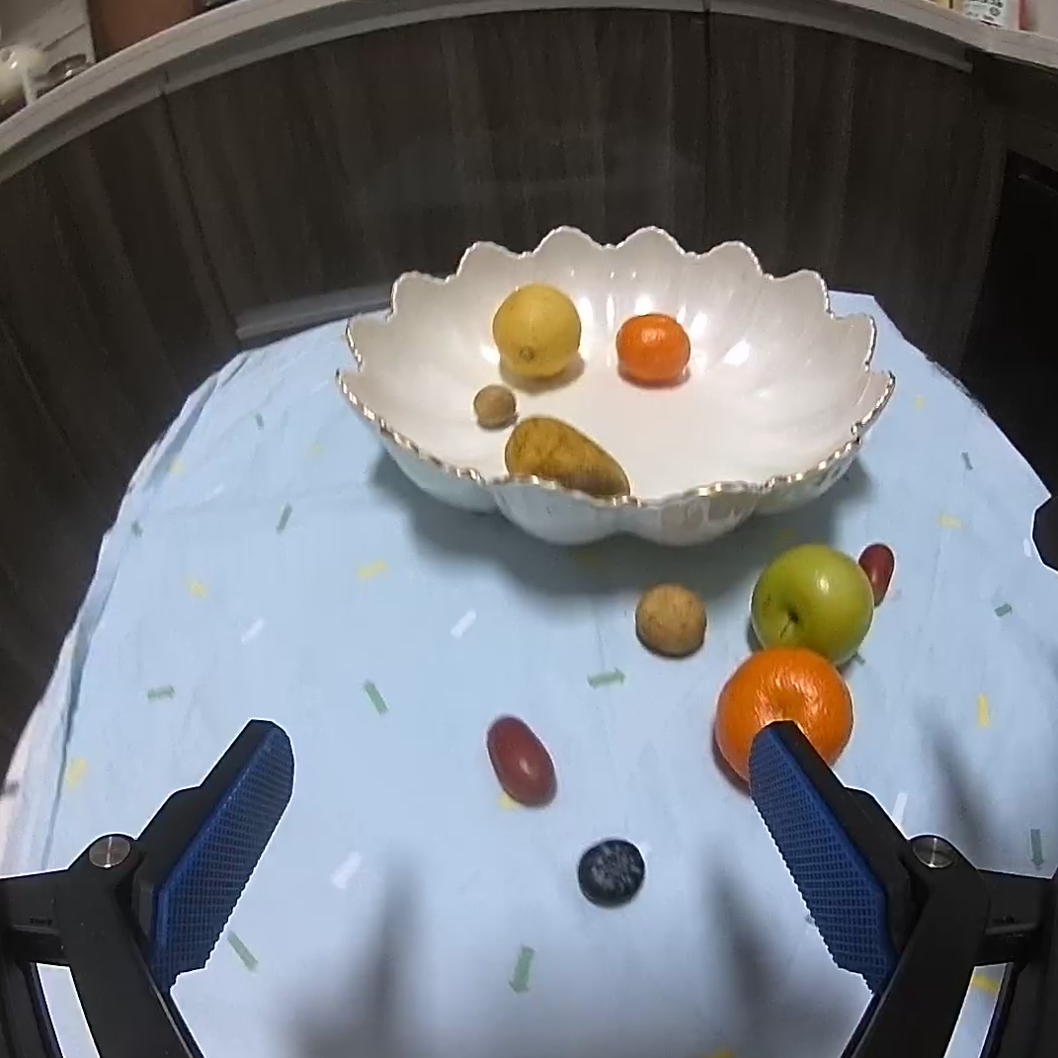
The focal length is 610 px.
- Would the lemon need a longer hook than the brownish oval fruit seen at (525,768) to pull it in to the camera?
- yes
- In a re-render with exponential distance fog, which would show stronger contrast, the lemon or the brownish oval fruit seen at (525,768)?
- the brownish oval fruit
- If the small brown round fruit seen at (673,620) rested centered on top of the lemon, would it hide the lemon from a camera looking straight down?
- no
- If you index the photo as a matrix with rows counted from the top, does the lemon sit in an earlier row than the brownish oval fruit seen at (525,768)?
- yes
